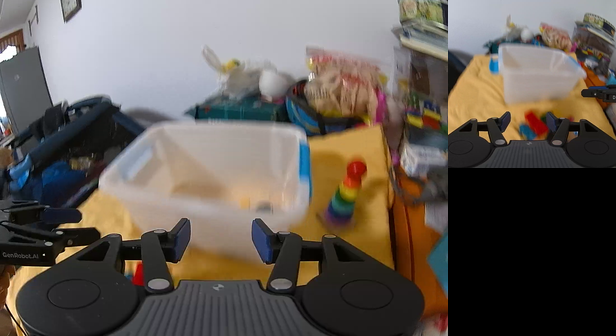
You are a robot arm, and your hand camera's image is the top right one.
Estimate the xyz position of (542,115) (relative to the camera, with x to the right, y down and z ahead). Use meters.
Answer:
(0.030, 0.088, 0.259)

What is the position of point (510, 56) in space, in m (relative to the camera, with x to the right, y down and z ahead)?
(-0.077, -0.098, 0.330)

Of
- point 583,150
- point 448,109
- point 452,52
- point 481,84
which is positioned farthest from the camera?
point 452,52

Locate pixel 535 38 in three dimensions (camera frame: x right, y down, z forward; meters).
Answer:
(0.028, -0.309, 0.599)

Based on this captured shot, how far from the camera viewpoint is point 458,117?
0.194m

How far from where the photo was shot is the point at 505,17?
0.570 m

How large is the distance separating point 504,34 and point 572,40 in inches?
21.05

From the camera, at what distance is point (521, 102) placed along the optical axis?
0.282 meters

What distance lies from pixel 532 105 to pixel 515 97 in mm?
55

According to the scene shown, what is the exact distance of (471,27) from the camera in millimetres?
554

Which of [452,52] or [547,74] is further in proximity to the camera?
[452,52]

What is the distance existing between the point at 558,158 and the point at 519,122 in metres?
0.206

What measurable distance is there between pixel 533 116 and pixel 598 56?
0.634 meters

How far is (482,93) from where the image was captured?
11.13 inches

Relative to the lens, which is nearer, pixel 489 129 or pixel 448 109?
pixel 489 129

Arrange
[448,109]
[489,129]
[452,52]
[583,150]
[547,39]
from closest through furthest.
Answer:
[583,150], [489,129], [448,109], [547,39], [452,52]

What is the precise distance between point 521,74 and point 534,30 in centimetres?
61.2

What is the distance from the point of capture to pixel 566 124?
3.13 inches

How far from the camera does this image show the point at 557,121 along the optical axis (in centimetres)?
9.5

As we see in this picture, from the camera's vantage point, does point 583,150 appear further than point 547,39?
No

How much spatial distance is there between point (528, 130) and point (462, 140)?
18.4 cm

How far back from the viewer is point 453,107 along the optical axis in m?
0.210

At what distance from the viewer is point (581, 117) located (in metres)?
0.288
